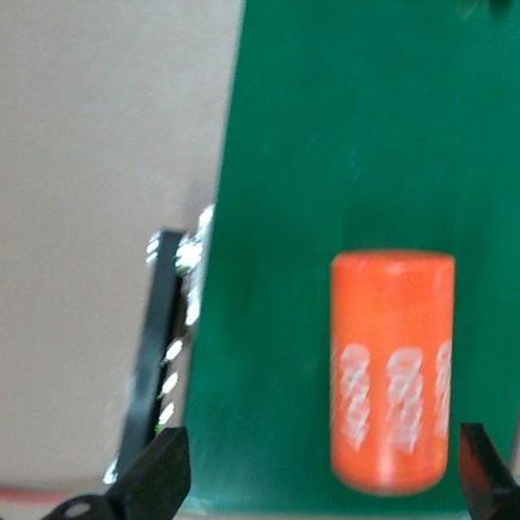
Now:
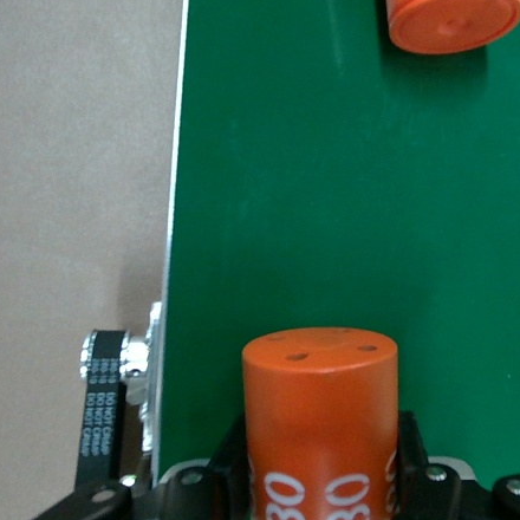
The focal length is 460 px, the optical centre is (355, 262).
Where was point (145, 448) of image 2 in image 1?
[188, 323]
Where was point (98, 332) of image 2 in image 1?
[165, 232]
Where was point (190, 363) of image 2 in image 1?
[230, 258]
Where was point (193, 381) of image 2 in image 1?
[230, 272]
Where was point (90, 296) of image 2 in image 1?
[163, 203]
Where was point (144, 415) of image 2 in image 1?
[190, 298]
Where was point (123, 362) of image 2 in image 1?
[178, 257]
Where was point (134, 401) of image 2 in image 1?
[187, 287]
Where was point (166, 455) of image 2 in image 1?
[205, 328]
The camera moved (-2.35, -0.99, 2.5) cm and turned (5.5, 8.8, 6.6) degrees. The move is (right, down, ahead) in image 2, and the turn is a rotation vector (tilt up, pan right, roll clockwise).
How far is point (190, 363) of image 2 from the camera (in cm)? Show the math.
Match in image 1: (230, 258)
Lens distortion: small
Without the rotation = (230, 258) rotated by (-5.5, -8.8, -6.6) degrees = (152, 323)
Disparity in y = 323 − 363 = -40 px
Pixels from centre = 323 − 262 = 61 px
Depth = (focal length × move down − pixels from centre × move ahead) / disparity = (460 × (-0.99) − 61 × 2.5) / (-40) = (-455.4 − 152.5) / (-40) = -607.9 / (-40) = 15.2 cm
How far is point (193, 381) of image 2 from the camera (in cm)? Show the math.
Match in image 1: (230, 272)
Lens distortion: small
Without the rotation = (230, 272) rotated by (-5.5, -8.8, -6.6) degrees = (154, 338)
Disparity in y = 338 − 381 = -43 px
Pixels from centre = 338 − 262 = 76 px
Depth = (focal length × move down − pixels from centre × move ahead) / disparity = (460 × (-0.99) − 76 × 2.5) / (-43) = (-455.4 − 190) / (-43) = -645.4 / (-43) = 15.0 cm
